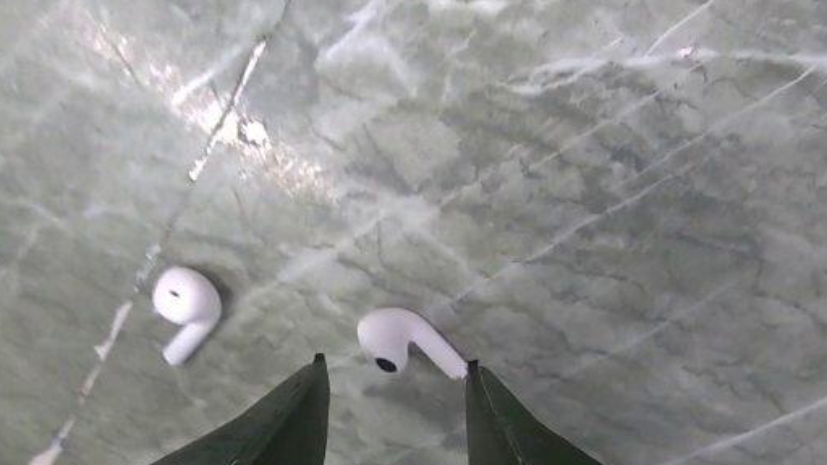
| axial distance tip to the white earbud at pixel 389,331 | 1 in. |
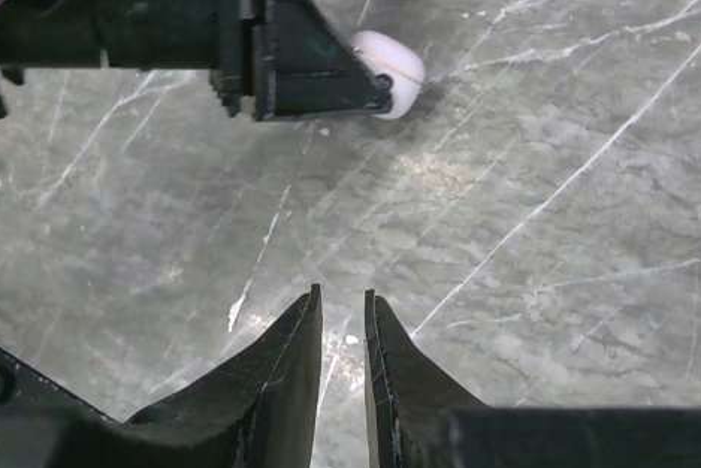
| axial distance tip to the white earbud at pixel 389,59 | 9 in. |
